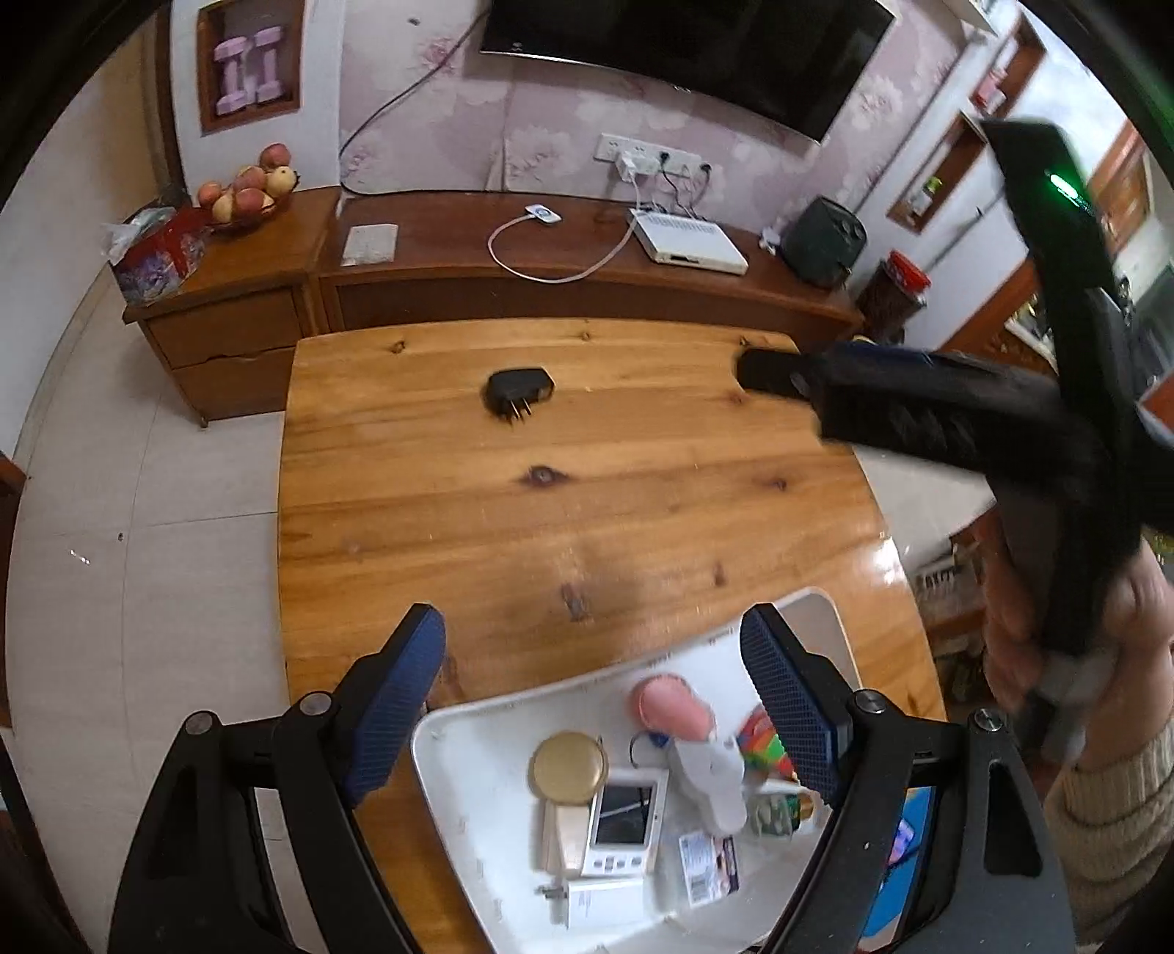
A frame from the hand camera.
**Question:** The black plug adapter width?
**Answer:** approx. 0.062 metres

**Question:** Which is the more distant of the black plug adapter and the white tray?
**Answer:** the black plug adapter

**Question:** What's the depth of the colour cube in this frame?
**Answer:** approx. 0.280 metres

**Question:** I'd like the distance from the camera to the gold compact.
**Answer:** approx. 0.255 metres

